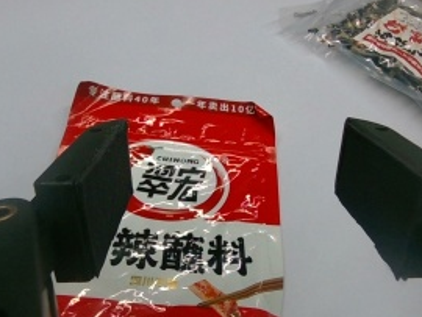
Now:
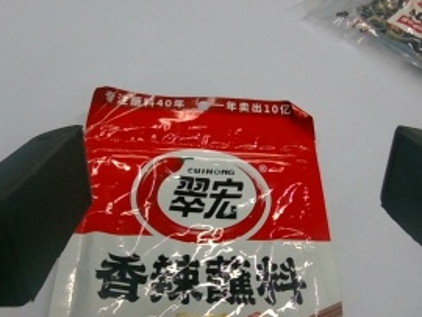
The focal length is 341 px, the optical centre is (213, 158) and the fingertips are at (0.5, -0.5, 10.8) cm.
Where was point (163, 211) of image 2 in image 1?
[131, 191]
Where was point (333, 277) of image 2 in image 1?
[279, 255]
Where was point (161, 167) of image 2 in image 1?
[133, 154]
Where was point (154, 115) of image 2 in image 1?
[130, 109]
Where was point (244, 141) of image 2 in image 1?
[210, 135]
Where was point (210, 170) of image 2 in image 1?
[177, 159]
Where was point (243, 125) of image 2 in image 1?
[210, 122]
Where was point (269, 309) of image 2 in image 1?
[215, 278]
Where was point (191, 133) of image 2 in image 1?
[162, 126]
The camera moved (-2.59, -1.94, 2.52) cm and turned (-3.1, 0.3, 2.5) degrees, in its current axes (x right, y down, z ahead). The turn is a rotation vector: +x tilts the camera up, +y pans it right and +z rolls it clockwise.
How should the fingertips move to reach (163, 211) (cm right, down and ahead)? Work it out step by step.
Same point in image 1: (131, 191)
Lens distortion: small
Corrected for the turn = (131, 191) rotated by (3.1, -0.3, -2.5) degrees = (131, 176)
Shift in y = 176 - 211 = -35 px
Pixels from centre = 176 - 158 = 18 px
Depth = (focal length * move down - pixels from centre * move ahead) / shift = (341 * (-1.94) - 18 * 2.52) / (-35) = (-661.54 - 45.36) / (-35) = -706.9 / (-35) = 20.2 cm
Right of the camera = (x - centre x) * depth / focal length = (163 - 213) * 20.2 / 341 = -3.0 cm
Down from the camera = (y - centre y) * depth / focal length = (211 - 158) * 20.2 / 341 = 3.1 cm
From the fingertips = (right, down, depth) - fingertips = (-3.0, 3.1, 20.2) - (0.5, -0.5, 10.8) = (-3.5, 3.6, 9.4) cm
Between the fingers? no
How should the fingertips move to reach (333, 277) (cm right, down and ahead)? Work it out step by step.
Same point in image 1: (279, 255)
Lens distortion: small
Corrected for the turn = (279, 255) rotated by (3.1, -0.3, -2.5) degrees = (280, 232)
Shift in x = 280 - 333 = -53 px
Pixels from centre = 280 - 213 = 67 px
Depth = (focal length * move right - pixels from centre * move ahead) / shift = (341 * (-2.59) - 67 * 2.52) / (-53) = (-883.19 - 168.84) / (-53) = -1052.03 / (-53) = 19.8 cm
Right of the camera = (x - centre x) * depth / focal length = (333 - 213) * 19.8 / 341 = 7.0 cm
Down from the camera = (y - centre y) * depth / focal length = (277 - 158) * 19.8 / 341 = 6.9 cm
From the fingertips = (right, down, depth) - fingertips = (7.0, 6.9, 19.8) - (0.5, -0.5, 10.8) = (6.5, 7.4, 9.0) cm
Between the fingers? no
